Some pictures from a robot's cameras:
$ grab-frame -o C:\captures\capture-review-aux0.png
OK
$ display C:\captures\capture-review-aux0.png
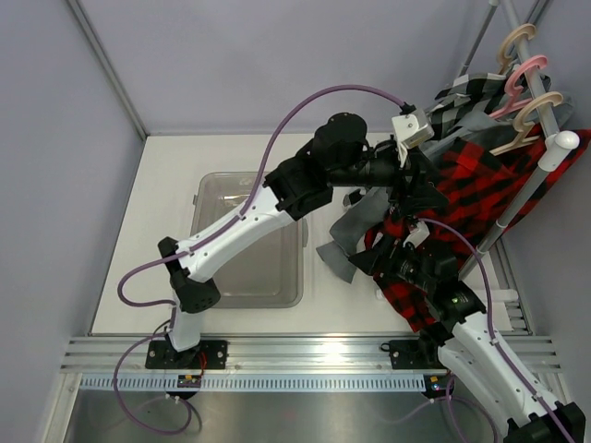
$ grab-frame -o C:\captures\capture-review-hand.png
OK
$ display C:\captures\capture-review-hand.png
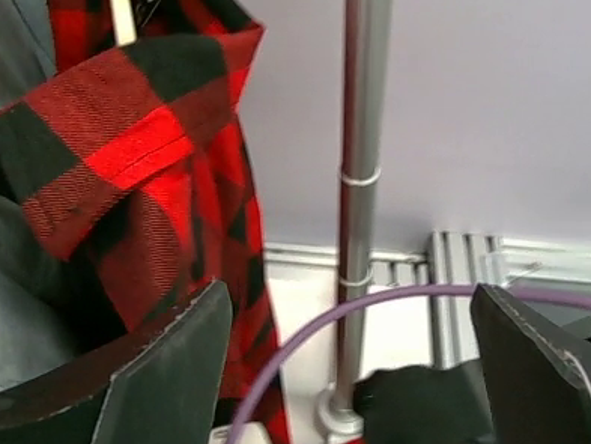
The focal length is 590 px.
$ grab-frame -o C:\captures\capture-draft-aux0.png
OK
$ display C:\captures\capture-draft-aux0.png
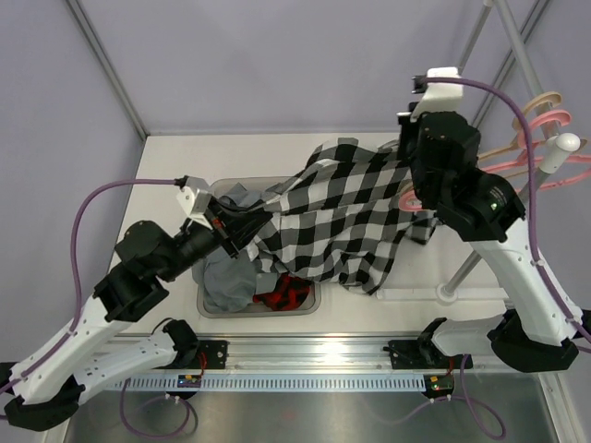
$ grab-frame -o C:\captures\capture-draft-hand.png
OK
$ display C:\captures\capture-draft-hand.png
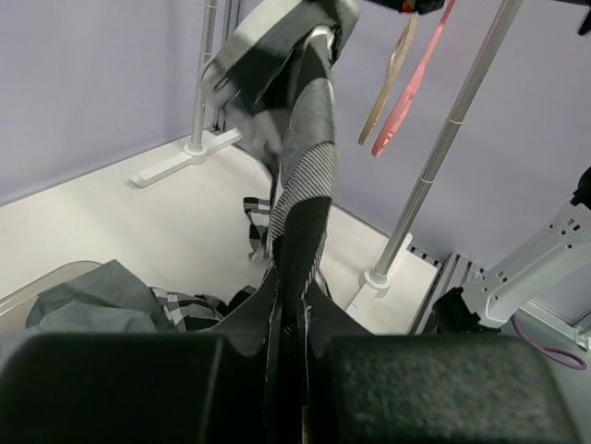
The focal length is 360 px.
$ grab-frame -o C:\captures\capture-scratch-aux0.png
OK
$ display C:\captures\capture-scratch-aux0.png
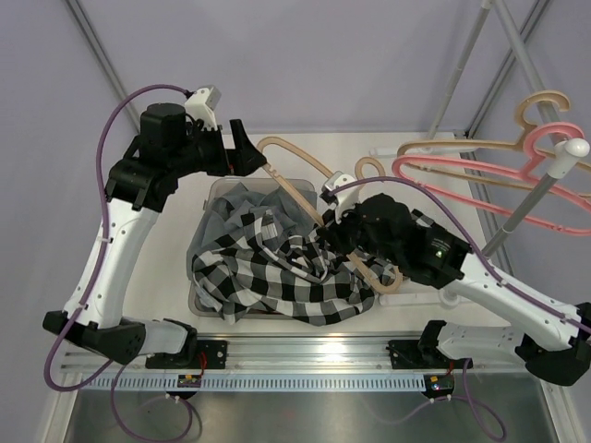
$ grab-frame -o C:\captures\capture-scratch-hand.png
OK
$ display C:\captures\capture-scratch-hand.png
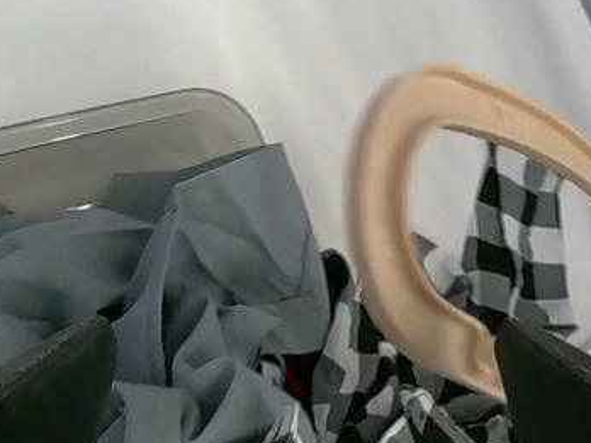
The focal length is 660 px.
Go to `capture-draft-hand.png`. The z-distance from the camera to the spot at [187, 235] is 69.2 cm.
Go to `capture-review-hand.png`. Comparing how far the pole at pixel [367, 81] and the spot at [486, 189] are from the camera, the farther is the spot at [486, 189].
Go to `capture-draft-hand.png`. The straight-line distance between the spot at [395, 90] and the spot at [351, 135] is 15.0 cm.
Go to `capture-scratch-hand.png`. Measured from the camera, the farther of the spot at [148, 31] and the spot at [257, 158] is the spot at [148, 31].
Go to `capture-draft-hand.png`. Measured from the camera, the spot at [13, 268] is 55.3 cm away.
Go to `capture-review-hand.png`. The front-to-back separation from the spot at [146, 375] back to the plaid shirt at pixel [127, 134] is 11.2 cm.
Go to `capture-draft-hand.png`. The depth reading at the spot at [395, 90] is 74.6 cm.
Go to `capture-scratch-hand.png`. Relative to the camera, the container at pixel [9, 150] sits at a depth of 43.6 cm.
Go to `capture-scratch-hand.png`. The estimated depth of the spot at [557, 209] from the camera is 68.1 cm.
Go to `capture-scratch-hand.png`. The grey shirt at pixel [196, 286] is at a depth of 38.6 cm.
